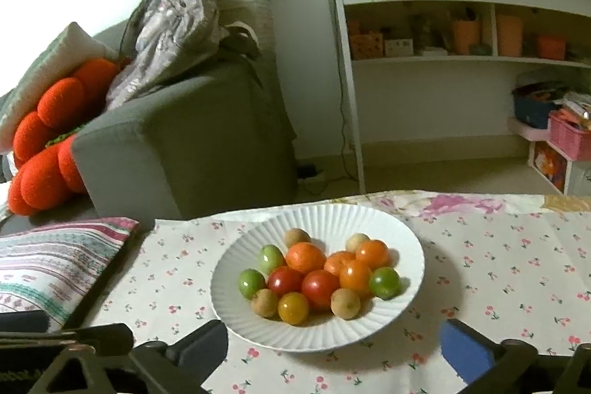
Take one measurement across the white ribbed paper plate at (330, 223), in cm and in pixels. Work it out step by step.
Actual size: about 20.7 cm
Edge pixels: (210, 287), (424, 269)
Size in the image = sqrt((424 - 210)^2 + (287 - 269)^2) = 215 px
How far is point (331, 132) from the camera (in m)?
1.275
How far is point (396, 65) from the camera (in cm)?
116.4
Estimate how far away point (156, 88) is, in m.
0.579
